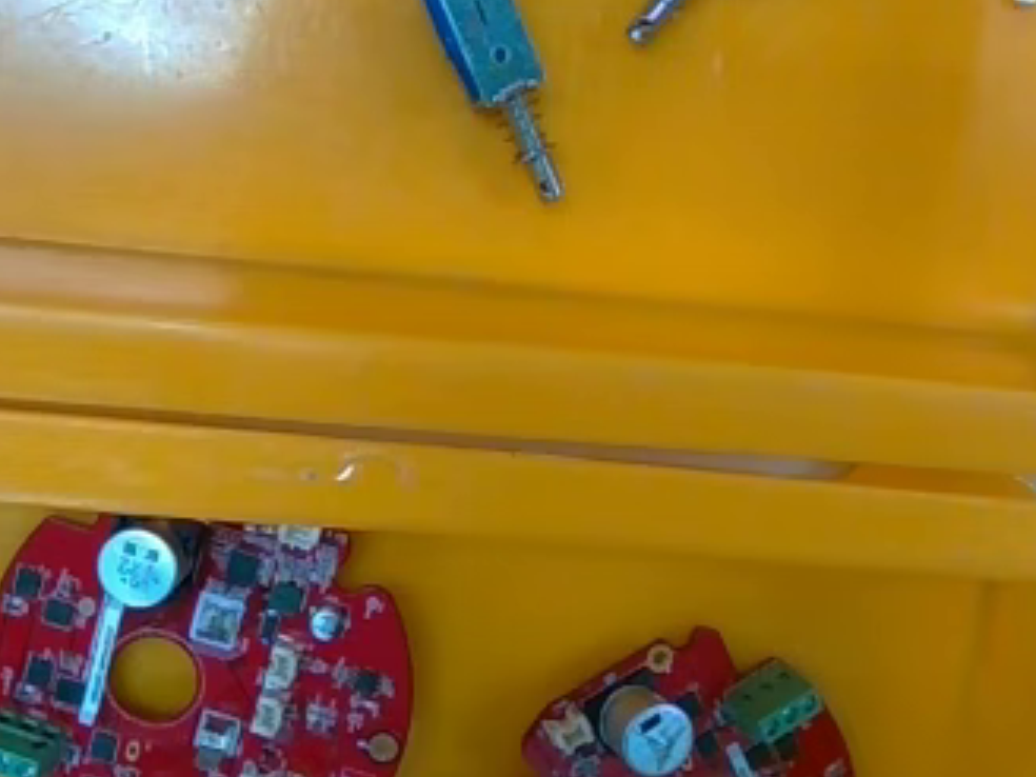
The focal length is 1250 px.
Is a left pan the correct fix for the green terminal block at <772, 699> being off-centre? No.
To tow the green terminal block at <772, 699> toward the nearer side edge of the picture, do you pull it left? No.
